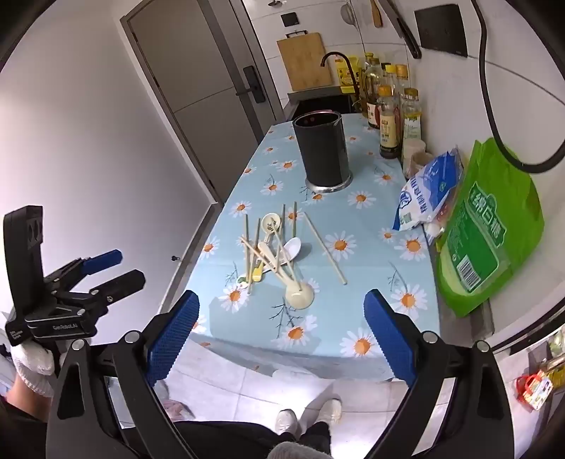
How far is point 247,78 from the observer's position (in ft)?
3.72

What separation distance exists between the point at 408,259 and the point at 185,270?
1765mm

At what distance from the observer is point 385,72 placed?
0.45 metres

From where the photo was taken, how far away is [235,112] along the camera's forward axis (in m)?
1.36

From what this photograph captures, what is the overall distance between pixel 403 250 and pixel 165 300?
5.555 feet

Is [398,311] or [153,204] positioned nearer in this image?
[398,311]

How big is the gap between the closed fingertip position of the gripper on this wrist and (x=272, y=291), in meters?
0.24

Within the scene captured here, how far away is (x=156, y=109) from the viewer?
134.9 centimetres

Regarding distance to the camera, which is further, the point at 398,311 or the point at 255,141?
the point at 255,141

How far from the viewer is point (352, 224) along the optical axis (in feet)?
1.33

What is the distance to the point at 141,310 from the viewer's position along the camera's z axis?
1.28m

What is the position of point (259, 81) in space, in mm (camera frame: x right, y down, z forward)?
(-133, -994, 1149)

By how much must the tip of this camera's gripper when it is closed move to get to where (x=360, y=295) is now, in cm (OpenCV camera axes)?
(12.1, 5.8, 18.0)

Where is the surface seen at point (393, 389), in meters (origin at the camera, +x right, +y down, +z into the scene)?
(0.562, 0.768, 0.760)

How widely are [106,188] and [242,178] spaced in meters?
1.10

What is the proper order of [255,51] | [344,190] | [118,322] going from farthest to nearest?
[118,322] → [255,51] → [344,190]

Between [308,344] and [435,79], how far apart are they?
1.733 feet

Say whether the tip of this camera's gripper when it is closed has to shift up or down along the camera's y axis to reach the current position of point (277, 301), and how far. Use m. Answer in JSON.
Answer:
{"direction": "down", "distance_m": 0.074}

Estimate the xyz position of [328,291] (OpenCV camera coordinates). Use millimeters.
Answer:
(77, 91, 331)

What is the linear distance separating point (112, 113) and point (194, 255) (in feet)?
4.49

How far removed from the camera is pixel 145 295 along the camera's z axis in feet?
4.41

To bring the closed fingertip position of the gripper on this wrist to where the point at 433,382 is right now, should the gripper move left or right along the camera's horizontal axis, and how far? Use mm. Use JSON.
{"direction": "right", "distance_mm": 47}

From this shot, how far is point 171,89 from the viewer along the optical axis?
122.8 cm

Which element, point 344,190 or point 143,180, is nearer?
point 344,190

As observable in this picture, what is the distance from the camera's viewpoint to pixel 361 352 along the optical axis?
0.25 meters

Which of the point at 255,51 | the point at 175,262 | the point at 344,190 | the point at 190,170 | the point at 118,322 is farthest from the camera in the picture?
the point at 190,170

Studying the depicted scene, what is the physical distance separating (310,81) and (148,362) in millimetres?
1421
